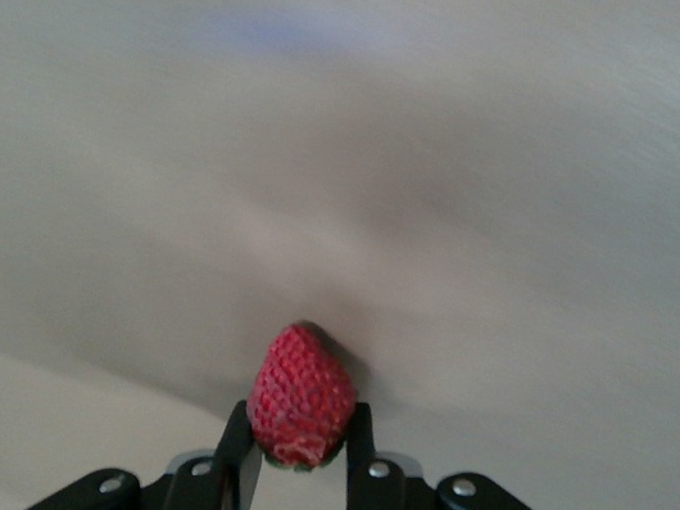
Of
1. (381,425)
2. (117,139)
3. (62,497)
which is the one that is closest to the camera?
(62,497)

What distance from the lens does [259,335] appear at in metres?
0.153

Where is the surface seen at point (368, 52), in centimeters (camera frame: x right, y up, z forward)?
(0.7, 4.8, 11.6)

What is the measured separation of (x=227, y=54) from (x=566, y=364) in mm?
126

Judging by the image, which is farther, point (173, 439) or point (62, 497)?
point (173, 439)

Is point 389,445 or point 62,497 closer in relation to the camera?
point 62,497

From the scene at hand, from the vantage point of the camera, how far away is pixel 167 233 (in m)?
0.142

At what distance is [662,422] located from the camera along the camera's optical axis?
5.87 inches

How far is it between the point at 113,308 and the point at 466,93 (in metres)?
0.121

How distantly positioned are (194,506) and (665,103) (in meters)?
0.138

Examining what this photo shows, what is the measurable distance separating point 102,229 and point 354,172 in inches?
3.00

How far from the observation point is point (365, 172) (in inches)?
5.05

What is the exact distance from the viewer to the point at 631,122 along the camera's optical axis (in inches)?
4.56

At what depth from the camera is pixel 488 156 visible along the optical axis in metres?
0.123

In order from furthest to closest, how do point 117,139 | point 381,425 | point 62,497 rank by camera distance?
point 381,425, point 117,139, point 62,497

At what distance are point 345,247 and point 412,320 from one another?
0.030 meters

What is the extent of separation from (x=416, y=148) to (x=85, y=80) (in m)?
0.087

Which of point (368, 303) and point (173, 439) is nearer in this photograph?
point (368, 303)

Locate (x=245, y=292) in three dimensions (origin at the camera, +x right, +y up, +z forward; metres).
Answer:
(-0.028, -0.011, 0.147)

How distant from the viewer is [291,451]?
13.5 cm

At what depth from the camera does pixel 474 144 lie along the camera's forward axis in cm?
12.2

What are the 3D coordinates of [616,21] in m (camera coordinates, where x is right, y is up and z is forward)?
(0.060, 0.051, 0.107)

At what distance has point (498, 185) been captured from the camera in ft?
0.412
